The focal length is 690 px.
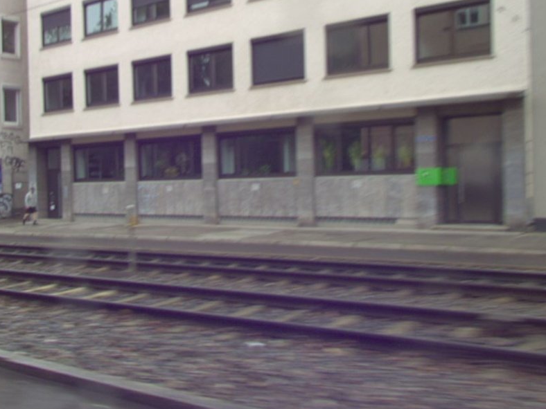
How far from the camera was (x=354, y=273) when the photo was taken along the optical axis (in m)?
10.5

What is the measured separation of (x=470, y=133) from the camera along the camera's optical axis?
2386 centimetres

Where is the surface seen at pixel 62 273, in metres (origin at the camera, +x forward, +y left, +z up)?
(10.92, 3.42, -1.08)

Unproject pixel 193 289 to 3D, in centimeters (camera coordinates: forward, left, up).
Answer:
(959, 111, -115)

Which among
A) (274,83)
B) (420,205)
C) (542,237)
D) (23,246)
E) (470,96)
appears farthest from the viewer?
(274,83)

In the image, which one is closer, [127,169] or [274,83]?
[274,83]

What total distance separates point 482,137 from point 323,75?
6101 mm

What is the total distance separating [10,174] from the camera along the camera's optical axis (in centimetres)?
3396

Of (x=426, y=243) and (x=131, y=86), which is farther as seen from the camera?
(x=131, y=86)

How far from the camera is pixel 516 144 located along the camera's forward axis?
19.7m

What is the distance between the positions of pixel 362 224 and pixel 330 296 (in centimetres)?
1428

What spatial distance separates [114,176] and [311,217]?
13.0m

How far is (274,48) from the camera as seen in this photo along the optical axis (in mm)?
24088

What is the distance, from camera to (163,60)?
2708 cm

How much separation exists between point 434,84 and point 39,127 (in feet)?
61.6

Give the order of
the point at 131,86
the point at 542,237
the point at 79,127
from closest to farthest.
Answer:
the point at 542,237
the point at 131,86
the point at 79,127

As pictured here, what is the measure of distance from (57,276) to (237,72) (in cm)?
1528

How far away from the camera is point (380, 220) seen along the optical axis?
2213 centimetres

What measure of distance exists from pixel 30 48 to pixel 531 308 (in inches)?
1125

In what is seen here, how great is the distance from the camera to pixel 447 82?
20772 millimetres

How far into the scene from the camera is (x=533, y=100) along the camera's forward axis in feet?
63.9

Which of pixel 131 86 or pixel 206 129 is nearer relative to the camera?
pixel 206 129

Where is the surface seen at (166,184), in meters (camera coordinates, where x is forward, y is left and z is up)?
(26.84, 4.20, 0.77)
